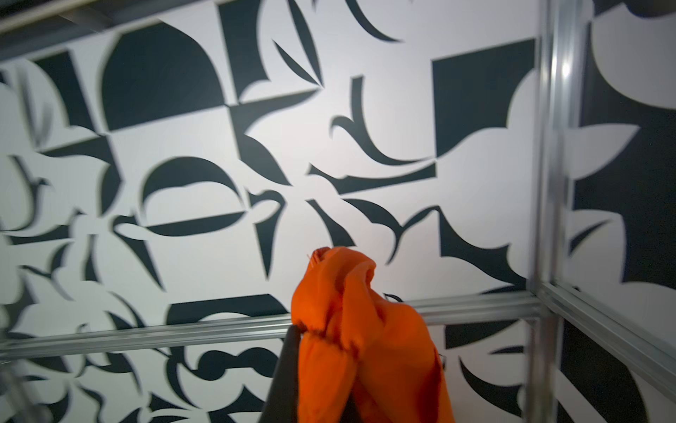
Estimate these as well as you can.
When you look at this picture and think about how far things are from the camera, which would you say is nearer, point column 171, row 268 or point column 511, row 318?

Point column 511, row 318

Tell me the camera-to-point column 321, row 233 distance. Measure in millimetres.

436 mm

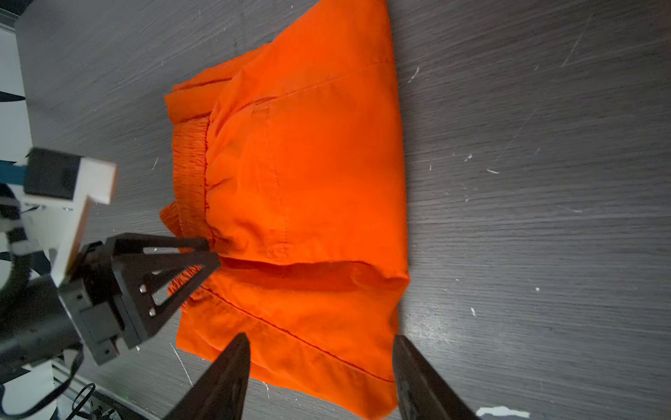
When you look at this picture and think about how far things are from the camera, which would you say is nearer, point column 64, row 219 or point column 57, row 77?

Point column 64, row 219

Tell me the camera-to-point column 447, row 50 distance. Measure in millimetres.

170 mm

